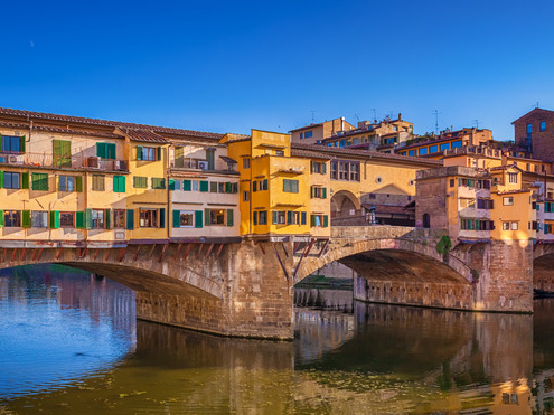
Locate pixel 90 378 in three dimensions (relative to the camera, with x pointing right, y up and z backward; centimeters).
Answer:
(-925, -848, -2887)

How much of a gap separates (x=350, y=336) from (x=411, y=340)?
14.5ft

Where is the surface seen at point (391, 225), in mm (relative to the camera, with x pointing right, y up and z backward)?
(10248, -1614, -52565)

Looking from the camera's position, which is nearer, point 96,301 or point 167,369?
point 167,369

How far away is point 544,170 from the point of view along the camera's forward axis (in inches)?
2985

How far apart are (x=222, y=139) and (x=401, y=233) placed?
679 inches

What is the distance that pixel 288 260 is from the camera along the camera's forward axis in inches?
1539

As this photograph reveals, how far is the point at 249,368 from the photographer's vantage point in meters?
31.9

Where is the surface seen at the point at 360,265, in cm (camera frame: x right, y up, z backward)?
(855, -594, -5959)

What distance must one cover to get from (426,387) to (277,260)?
536 inches

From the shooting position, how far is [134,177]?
116ft

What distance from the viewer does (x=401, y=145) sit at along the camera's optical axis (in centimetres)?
7681

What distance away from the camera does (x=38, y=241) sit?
3150 cm

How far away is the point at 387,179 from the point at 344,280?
68.7 feet

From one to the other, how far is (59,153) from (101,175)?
2497 millimetres

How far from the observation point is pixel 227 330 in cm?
3922

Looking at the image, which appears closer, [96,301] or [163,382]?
[163,382]

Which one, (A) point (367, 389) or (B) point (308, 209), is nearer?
(A) point (367, 389)

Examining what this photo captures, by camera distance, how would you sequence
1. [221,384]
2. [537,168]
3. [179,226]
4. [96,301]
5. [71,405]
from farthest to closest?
[537,168] → [96,301] → [179,226] → [221,384] → [71,405]

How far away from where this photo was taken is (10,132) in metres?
31.0

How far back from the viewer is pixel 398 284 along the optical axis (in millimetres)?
60210

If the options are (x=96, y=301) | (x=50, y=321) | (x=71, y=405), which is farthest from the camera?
(x=96, y=301)

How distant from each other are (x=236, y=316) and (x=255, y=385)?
1081 cm
